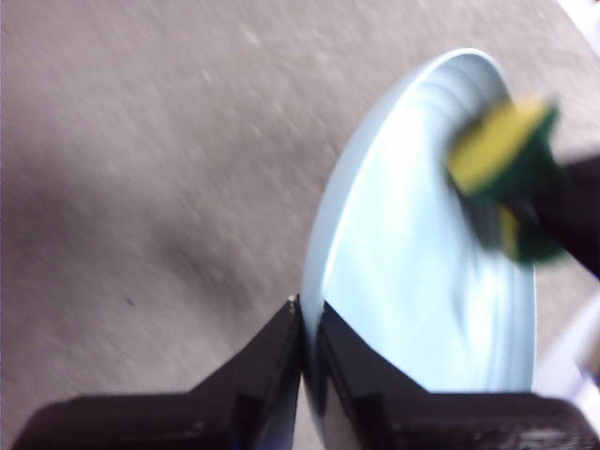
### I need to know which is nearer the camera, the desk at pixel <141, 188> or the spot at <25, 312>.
The spot at <25, 312>

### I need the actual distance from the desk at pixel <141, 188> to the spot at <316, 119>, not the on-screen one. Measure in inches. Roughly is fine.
Roughly 7 in

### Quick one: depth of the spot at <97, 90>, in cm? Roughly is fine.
Roughly 34 cm

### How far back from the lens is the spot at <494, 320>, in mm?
Roughly 218 mm

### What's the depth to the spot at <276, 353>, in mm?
Roughly 94 mm

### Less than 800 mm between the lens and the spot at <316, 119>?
Yes

